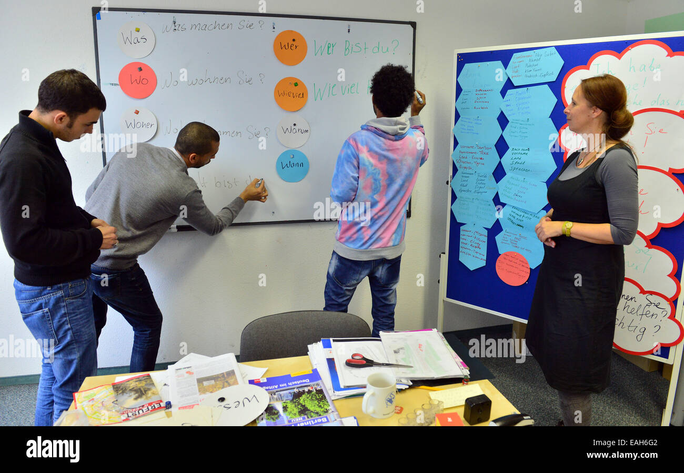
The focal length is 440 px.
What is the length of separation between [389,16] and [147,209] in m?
1.80

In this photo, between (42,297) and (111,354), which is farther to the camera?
(111,354)

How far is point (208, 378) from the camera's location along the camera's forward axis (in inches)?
50.6

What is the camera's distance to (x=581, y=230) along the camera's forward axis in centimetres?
160

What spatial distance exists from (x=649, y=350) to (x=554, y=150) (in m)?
1.09

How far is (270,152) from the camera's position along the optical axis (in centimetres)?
259

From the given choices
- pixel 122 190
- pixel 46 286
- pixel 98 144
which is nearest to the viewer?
pixel 46 286

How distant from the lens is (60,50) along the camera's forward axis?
2.26m

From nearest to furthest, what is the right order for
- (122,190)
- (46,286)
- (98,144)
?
(46,286)
(122,190)
(98,144)

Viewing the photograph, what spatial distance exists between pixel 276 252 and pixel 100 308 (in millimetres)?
997

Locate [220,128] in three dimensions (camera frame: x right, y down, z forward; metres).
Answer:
(-0.68, -0.61, 2.50)

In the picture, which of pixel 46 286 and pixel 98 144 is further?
pixel 98 144

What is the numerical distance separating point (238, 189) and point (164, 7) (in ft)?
3.34

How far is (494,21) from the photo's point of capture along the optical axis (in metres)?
2.86

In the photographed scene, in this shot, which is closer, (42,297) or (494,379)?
(42,297)

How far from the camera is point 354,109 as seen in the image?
269 cm

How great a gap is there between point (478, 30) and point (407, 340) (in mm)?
2236

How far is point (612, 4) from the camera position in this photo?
3088 mm

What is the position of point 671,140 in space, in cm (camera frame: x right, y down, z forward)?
(149, -43, 201)

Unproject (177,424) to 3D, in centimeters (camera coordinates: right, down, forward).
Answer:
(-40, 46, 108)

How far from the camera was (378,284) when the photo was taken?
7.40 ft

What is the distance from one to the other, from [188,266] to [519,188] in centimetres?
193

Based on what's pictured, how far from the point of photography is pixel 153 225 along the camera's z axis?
2098mm
